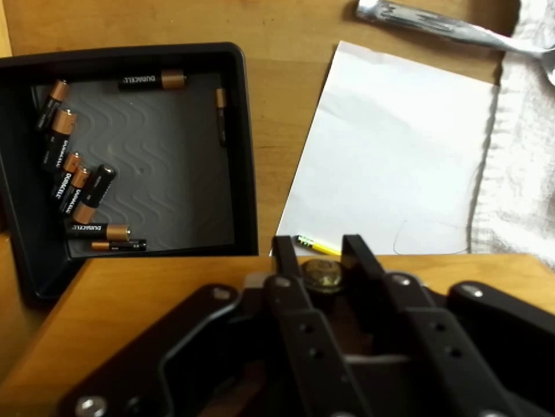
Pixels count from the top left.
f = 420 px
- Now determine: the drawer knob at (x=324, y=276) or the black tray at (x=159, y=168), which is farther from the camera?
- the black tray
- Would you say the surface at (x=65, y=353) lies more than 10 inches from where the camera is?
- no
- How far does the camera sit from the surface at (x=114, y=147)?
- 31.1 centimetres
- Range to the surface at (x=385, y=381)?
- 9.2 centimetres
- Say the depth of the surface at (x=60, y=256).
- 32.3 centimetres
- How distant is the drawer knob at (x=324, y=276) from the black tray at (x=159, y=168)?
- 20.3 centimetres
